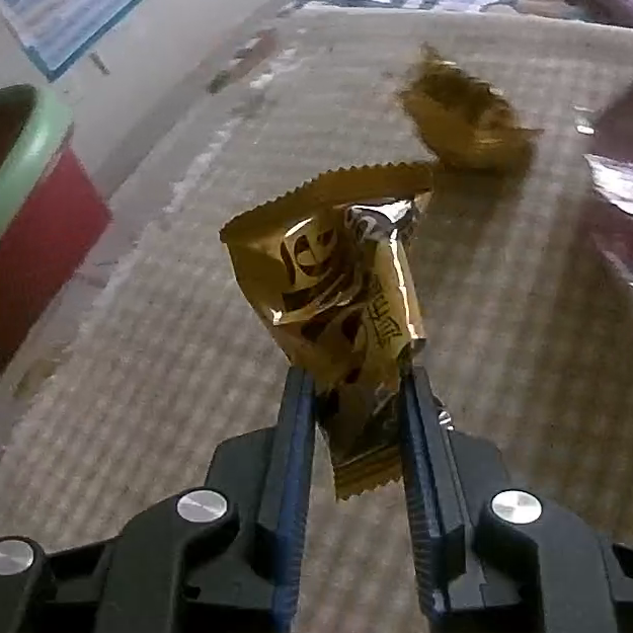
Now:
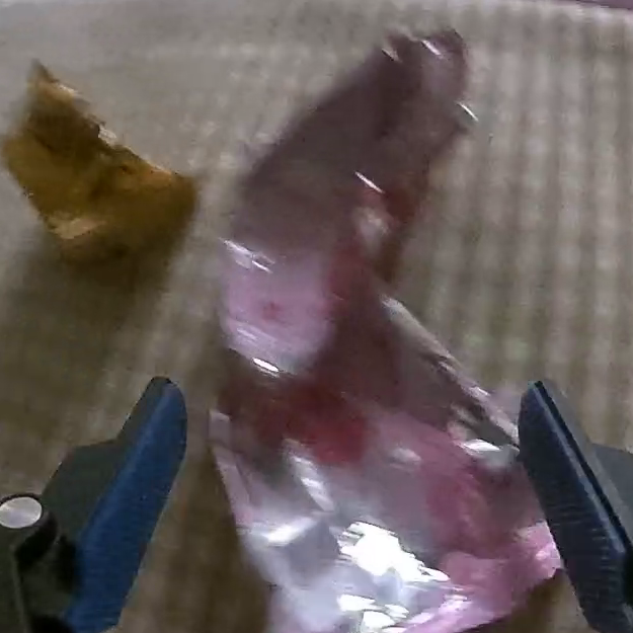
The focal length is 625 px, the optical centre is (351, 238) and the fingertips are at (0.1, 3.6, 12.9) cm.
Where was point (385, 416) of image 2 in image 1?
out of view
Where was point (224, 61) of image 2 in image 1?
[535, 67]
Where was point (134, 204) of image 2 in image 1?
[510, 139]
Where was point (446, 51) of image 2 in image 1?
out of view
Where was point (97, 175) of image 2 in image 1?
[492, 115]
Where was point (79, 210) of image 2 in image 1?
[476, 136]
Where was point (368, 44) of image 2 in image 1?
[629, 65]
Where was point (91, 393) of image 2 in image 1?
[470, 260]
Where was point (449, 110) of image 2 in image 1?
out of view
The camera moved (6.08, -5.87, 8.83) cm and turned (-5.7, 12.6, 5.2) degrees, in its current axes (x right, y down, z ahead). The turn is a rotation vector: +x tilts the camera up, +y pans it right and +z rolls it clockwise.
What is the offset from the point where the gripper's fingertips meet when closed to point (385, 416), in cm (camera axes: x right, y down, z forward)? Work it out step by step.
Same point in image 1: out of view, so can't triangulate
Estimated depth ≈ 12.2 cm
Right of the camera = (x − centre x) × depth / focal length = (385 − 351) × 12.2 / 625 = 0.7 cm
Down from the camera = (y − centre y) × depth / focal length = (416 − 238) × 12.2 / 625 = 3.5 cm
From the fingertips = (right, down, depth) − fingertips = (0.7, 3.5, 12.2) − (0.1, 3.6, 12.9) = (0.6, -0.1, -0.7) cm
Between the fingers? yes
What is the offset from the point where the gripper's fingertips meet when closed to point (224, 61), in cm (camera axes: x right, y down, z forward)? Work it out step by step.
Same point in image 1: (535, 67)
Lens distortion: too large to triangulate
Estimated depth ≈ 21.1 cm
Right of the camera ≈ -4.5 cm
Down from the camera ≈ -6.2 cm
From the fingertips = (right, down, depth) − fingertips = (-4.5, -6.2, 21.1) − (0.1, 3.6, 12.9) = (-4.6, -9.8, 8.2) cm
Between the fingers? no
